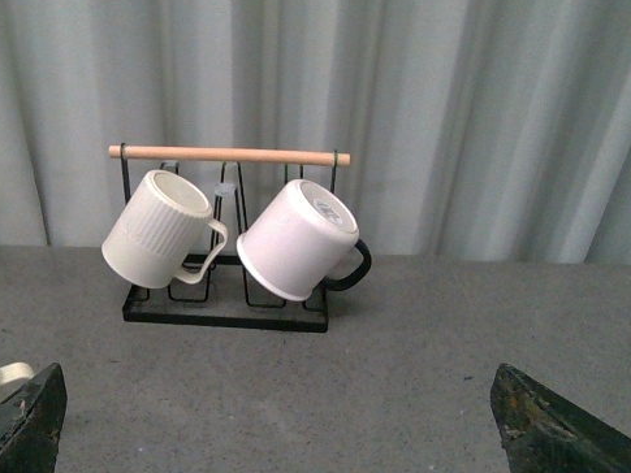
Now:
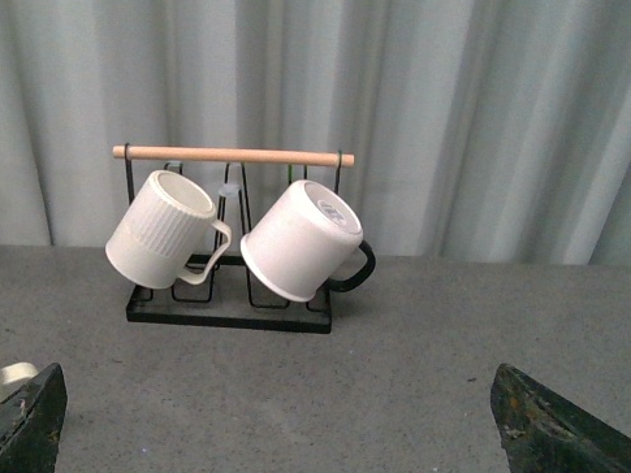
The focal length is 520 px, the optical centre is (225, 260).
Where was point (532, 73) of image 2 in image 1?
[527, 72]
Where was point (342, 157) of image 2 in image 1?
[338, 157]
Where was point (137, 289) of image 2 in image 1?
[133, 288]
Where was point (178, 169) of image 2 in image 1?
[174, 169]
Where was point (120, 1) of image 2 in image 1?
[115, 1]
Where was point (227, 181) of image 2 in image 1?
[223, 180]
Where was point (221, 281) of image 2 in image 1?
[218, 280]
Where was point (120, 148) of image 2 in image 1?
[116, 148]
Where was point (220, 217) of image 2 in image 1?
[216, 217]
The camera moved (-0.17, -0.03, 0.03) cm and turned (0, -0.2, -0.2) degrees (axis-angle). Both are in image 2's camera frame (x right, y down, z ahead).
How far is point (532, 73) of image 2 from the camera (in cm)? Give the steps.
Same point in image 1: (527, 72)
Lens distortion: small
Corrected for the turn = (527, 72) rotated by (0, 0.2, 0.2) degrees = (530, 73)
Parallax in x = 530 − 532 = -2 px, too small to triangulate
Estimated depth ≈ 58.8 cm
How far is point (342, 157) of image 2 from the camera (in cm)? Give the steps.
Same point in image 1: (338, 157)
Lens distortion: small
Corrected for the turn = (338, 157) rotated by (0, 0.2, 0.2) degrees = (340, 157)
Parallax in x = 340 − 342 = -2 px, too small to triangulate
Estimated depth ≈ 51.4 cm
